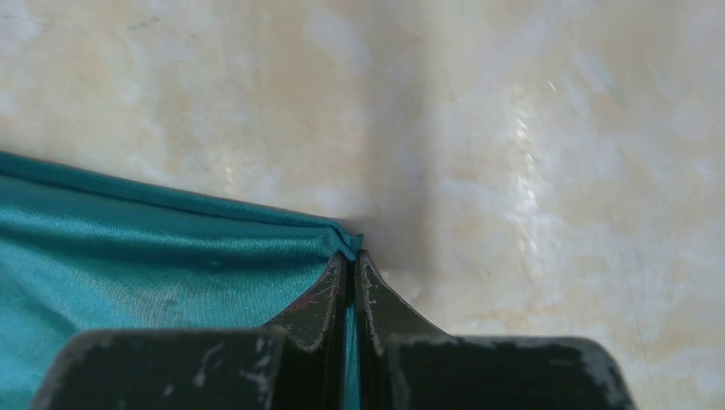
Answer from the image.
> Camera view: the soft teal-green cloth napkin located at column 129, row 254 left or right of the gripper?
Looks like left.
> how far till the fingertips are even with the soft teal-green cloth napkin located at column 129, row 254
The soft teal-green cloth napkin located at column 129, row 254 is 0.009m ahead.
